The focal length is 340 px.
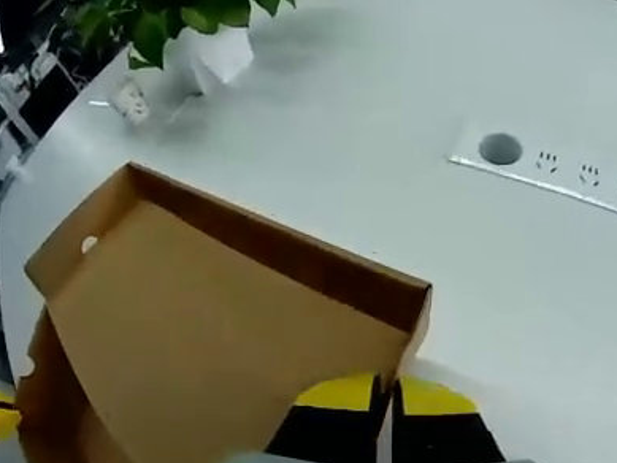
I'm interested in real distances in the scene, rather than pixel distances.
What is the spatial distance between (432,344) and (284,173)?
0.713 feet

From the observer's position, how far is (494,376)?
175mm

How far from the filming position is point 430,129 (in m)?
0.302

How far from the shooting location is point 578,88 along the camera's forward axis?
0.264m

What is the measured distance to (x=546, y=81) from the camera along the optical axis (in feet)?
0.936

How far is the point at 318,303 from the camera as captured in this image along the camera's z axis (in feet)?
0.590

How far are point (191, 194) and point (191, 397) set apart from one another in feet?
0.430

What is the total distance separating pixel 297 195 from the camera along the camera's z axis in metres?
0.315

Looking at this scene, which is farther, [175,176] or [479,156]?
[175,176]

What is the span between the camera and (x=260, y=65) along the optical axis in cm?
51.0

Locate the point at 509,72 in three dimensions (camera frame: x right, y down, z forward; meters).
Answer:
(0.229, -0.192, 0.311)

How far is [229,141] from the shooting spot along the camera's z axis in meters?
0.409

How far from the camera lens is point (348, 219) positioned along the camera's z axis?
0.919ft

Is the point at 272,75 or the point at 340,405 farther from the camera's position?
the point at 272,75

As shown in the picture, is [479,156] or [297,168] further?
[297,168]

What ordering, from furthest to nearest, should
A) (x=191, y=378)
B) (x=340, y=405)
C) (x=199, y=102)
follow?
(x=199, y=102)
(x=191, y=378)
(x=340, y=405)

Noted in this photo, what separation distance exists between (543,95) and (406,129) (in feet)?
0.534

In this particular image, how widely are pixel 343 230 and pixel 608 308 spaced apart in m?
0.217

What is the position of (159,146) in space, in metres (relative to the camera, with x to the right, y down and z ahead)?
(-0.240, -0.127, 0.481)

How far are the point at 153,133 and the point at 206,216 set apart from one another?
0.389 meters

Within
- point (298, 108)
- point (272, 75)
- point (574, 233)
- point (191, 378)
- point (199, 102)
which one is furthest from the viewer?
point (199, 102)

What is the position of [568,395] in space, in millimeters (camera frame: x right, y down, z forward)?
(155, 109, 145)

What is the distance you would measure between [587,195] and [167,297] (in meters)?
0.333
